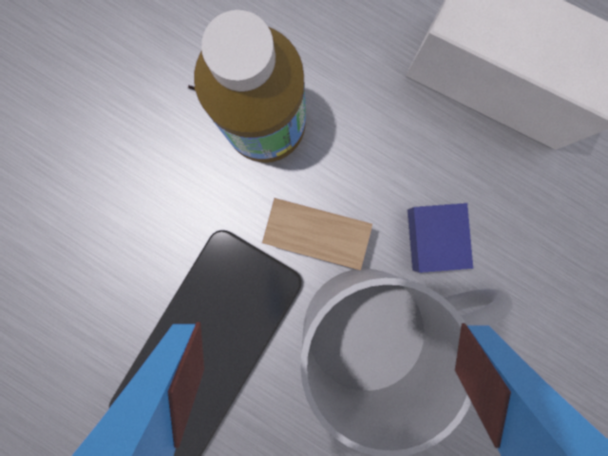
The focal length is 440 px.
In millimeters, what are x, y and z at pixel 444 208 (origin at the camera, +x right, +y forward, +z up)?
(88, 276, 12)

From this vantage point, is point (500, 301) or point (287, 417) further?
point (287, 417)

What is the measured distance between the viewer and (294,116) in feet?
0.757

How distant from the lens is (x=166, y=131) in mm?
300

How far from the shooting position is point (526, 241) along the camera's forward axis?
29.4 centimetres

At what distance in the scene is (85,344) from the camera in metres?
0.295

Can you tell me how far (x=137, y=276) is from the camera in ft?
0.972

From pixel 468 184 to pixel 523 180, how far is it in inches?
1.46

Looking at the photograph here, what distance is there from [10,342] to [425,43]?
12.85 inches

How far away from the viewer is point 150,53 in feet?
0.993

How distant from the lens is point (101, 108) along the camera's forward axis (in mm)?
301

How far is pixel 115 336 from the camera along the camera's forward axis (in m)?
0.295

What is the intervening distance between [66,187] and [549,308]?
336 mm

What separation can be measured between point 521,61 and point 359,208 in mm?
126

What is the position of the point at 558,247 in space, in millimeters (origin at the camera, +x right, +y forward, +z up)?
(170, 294, -13)

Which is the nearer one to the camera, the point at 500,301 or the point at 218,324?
the point at 500,301
